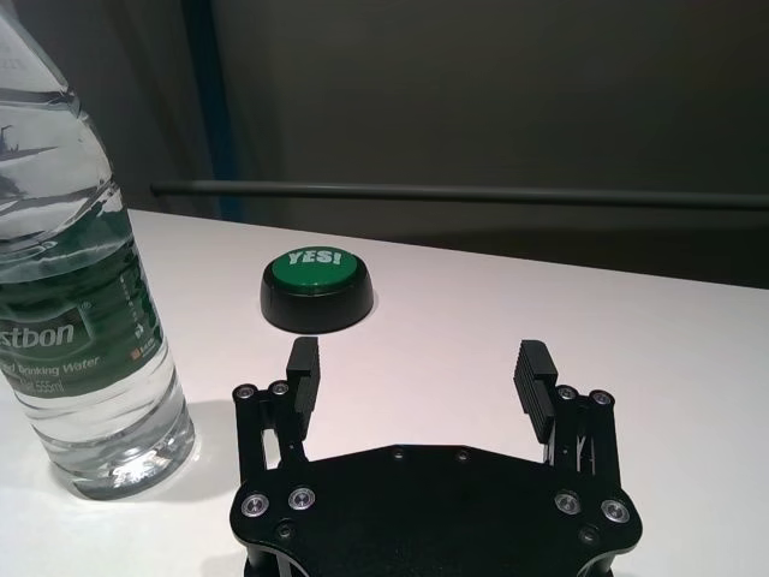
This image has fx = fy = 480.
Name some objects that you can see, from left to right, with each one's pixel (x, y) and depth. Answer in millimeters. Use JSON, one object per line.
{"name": "clear plastic water bottle", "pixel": [85, 355], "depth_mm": 187}
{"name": "black metal rod", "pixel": [192, 188], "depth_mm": 773}
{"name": "green and black button", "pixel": [310, 290], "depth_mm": 334}

